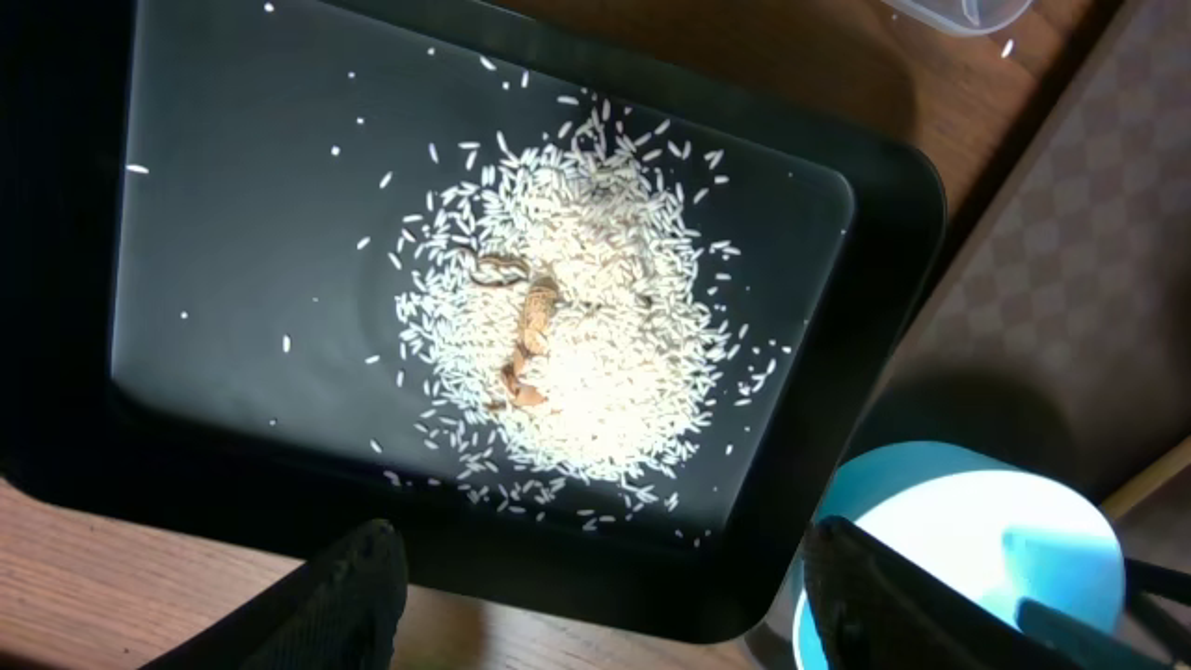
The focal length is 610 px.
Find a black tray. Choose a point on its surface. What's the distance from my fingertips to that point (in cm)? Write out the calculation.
Where the fingertips would meet: at (593, 550), depth ≈ 9.5 cm
Black tray: at (155, 449), depth ≈ 22.9 cm
Forward = object depth − fingertip depth = 22.9 − 9.5 = 13.4 cm
Right of the fingertips ≈ -16.9 cm
Down from the fingertips ≈ 1.0 cm
Total distance = √(forward² + right² + down²) = √(13.4² + (-16.9)² + 1.0²) = 21.6 cm
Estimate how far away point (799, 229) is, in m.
0.22
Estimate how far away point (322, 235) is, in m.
0.21
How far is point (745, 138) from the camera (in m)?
0.21
